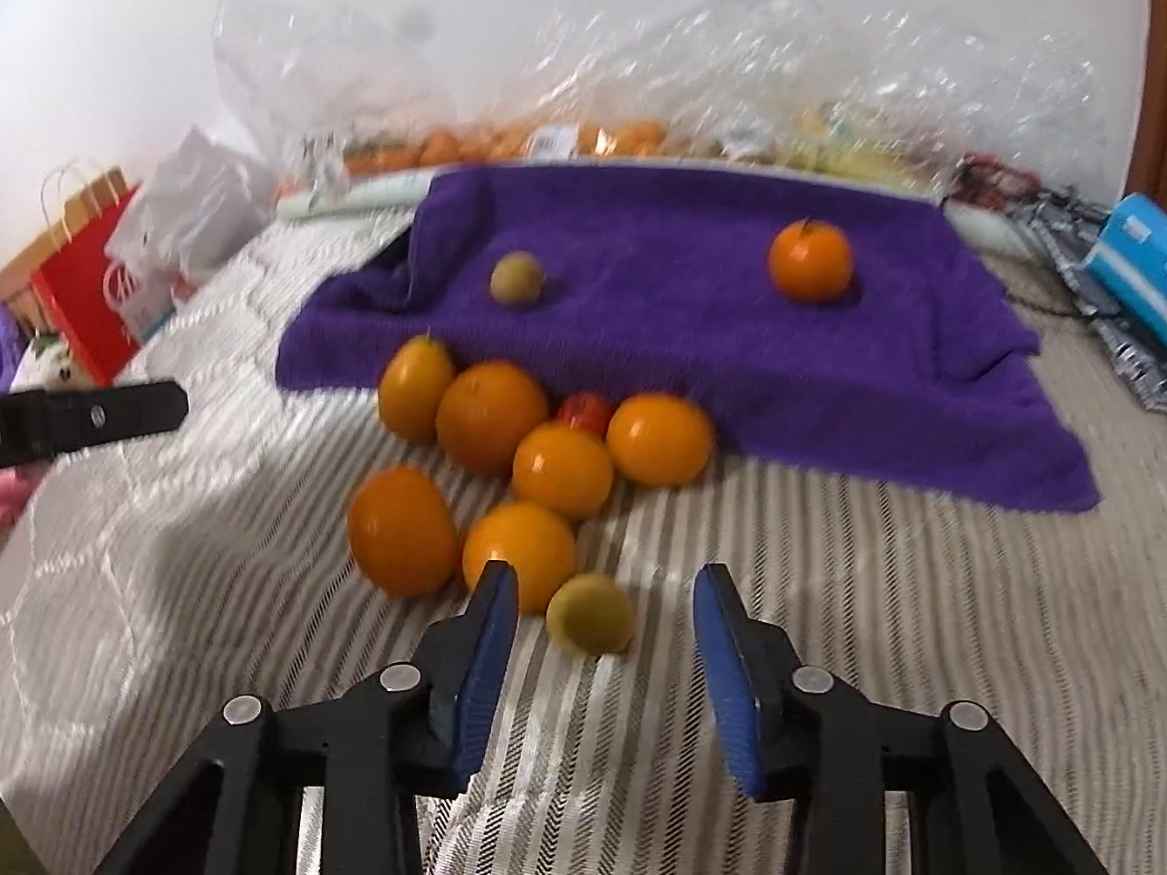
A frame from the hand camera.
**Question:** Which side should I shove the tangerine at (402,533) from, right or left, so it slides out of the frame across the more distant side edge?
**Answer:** Left.

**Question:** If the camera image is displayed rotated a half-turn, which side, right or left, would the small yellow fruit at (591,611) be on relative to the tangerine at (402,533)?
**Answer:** Left.

